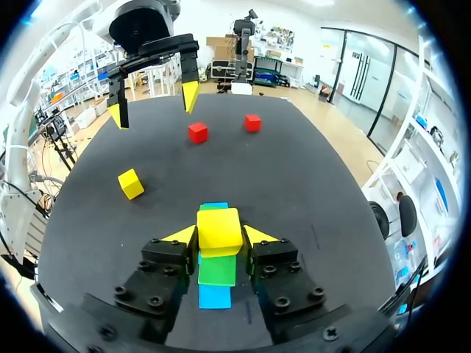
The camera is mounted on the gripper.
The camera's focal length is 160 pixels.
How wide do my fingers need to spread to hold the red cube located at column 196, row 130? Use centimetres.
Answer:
4.0 cm.
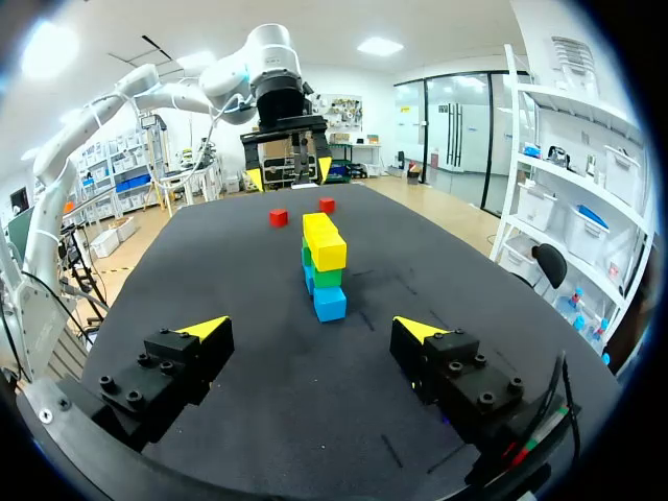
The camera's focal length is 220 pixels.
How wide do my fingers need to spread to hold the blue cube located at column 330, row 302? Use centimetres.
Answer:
3.4 cm.
